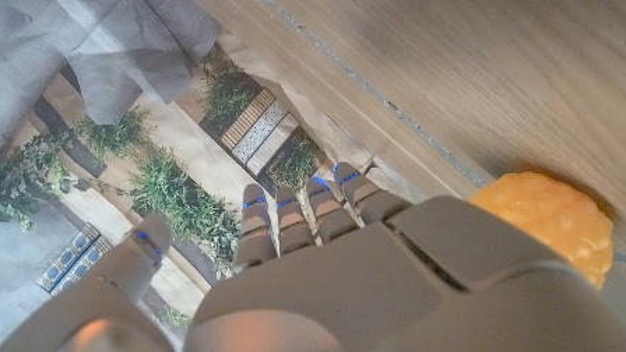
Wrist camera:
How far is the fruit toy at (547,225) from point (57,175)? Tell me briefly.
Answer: It's about 66 cm.
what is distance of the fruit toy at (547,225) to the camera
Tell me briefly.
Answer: Its depth is about 19 cm.
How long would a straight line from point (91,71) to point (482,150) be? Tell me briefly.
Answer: 62 cm or so.
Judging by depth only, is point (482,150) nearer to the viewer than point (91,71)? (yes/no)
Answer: yes
